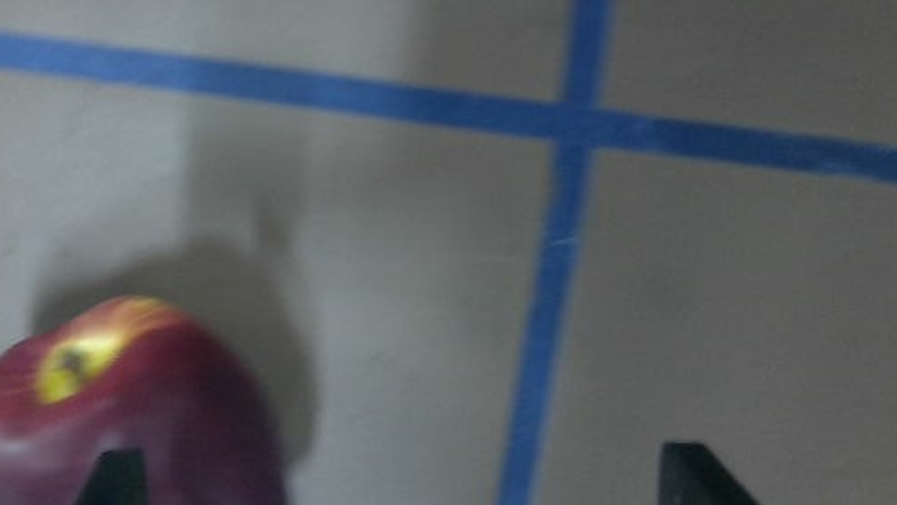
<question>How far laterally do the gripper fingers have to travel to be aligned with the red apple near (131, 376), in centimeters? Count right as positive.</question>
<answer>-5.6</answer>
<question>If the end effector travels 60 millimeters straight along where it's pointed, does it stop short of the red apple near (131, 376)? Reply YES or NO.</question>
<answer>NO</answer>
